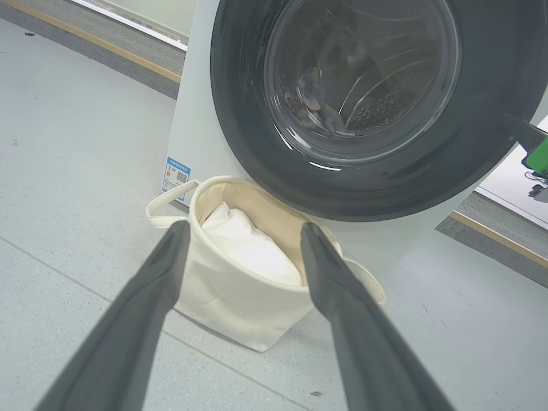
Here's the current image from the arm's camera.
From the look of it, the washer at [191, 113] is 23.9 inches from the camera.
The Euclidean distance from the surface at [142, 33] to the surface at [230, 301] measures 60.6 inches.
In the comparison between the surface at [260, 333] and the surface at [498, 287], the closer to the camera is the surface at [260, 333].
Between the surface at [272, 252] and the surface at [142, 33], the one closer to the camera is the surface at [272, 252].
From the look of it, the surface at [230, 301] is 19.2 inches from the camera.
